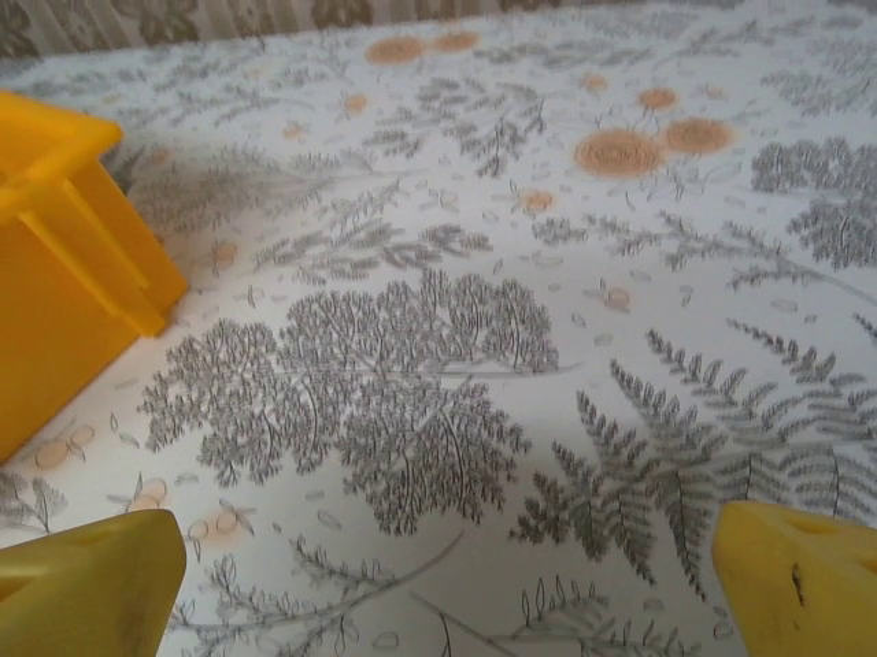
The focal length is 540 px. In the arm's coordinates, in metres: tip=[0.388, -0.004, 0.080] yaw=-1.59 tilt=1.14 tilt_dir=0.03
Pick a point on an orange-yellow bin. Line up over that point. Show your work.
Orange-yellow bin: pixel (89, 281)
Going straight down, the gripper lands at: (475, 617)
Gap right in the picture ≈ -0.124 m
Gap up in the picture ≈ 0.098 m
Picture right, in the arm's axes = (cos(yaw), sin(yaw)) = (cos(-1.59), sin(-1.59)) = (-0.019, -1.000)
Picture up, in the arm's axes = (-sin(yaw), cos(yaw)) = (1.000, -0.019)
Move = gap right × picture right + gap up × picture up = -0.124 × (-0.019, -1.000) + 0.098 × (1.000, -0.019) = (0.100, 0.122) m
New position = tip + move = (0.388, -0.004) + (0.100, 0.122) = (0.488, 0.118) m
Distance to move = √(0.100² + 0.122²) = 0.158 m
Lined up before the move (within 0.02 m)? 0.158 ≥ 0.02, so no
